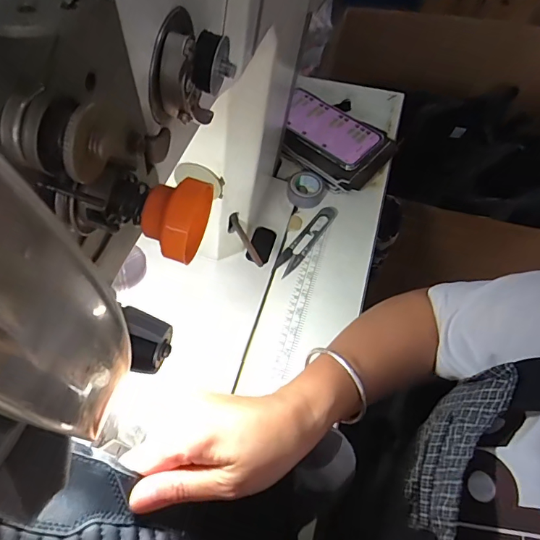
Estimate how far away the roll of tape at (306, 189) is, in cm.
58.4
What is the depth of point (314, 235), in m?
0.548
